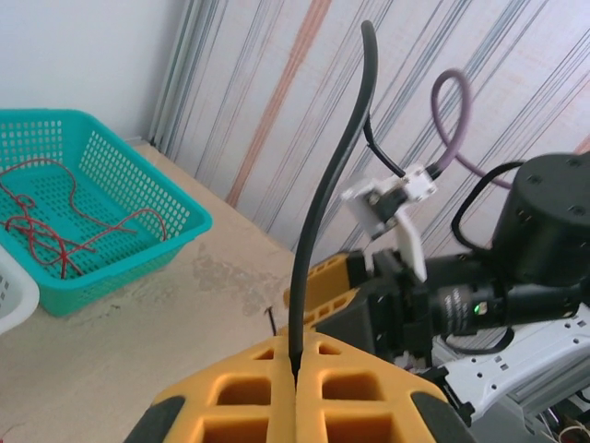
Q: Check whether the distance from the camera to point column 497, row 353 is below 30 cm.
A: No
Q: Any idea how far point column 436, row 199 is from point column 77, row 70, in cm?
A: 74.3 cm
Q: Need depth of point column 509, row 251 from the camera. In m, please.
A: 0.216 m
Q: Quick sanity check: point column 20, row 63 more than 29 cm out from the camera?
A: Yes
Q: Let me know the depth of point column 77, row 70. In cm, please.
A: 69.7 cm
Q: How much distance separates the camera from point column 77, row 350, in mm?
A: 427 mm
